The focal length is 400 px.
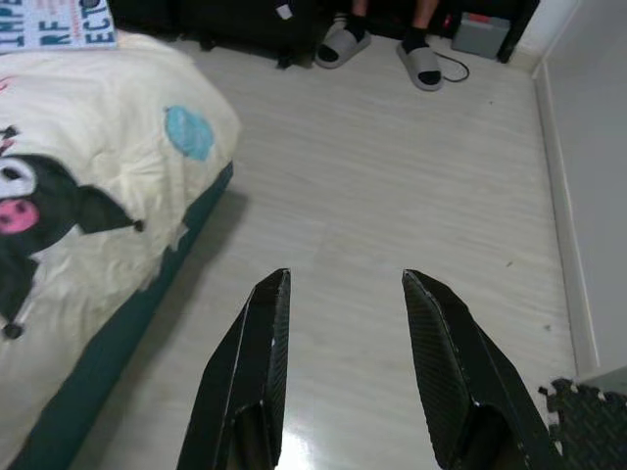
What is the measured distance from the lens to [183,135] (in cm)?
59.6

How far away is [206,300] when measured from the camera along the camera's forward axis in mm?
853

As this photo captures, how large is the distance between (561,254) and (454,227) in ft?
0.874

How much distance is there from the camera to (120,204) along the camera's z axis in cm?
49.9

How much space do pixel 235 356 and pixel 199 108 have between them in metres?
0.621

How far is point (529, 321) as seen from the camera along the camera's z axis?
0.896 m

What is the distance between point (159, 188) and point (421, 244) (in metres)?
0.654

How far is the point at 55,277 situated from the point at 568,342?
38.06 inches

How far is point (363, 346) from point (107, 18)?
2.431 feet

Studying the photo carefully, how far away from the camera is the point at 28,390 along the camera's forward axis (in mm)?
387

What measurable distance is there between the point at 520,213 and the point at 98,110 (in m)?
1.016

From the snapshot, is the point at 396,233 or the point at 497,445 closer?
the point at 497,445

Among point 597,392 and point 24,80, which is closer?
point 24,80

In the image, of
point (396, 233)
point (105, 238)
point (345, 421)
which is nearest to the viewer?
point (105, 238)

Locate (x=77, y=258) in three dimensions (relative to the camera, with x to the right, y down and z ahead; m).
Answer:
(-0.261, 0.029, 0.441)

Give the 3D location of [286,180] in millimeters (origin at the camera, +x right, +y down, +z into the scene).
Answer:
(-74, -137, 1074)

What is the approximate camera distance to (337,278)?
90.7 cm

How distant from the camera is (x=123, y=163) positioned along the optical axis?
520mm

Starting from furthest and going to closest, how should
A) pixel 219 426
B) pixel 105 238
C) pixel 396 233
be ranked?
1. pixel 396 233
2. pixel 105 238
3. pixel 219 426

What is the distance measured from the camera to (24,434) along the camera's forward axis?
39.3 cm

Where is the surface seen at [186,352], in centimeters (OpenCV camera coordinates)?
(-25.3, 23.8, 79.4)

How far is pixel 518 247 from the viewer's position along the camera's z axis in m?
1.013

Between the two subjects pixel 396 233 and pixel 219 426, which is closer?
pixel 219 426
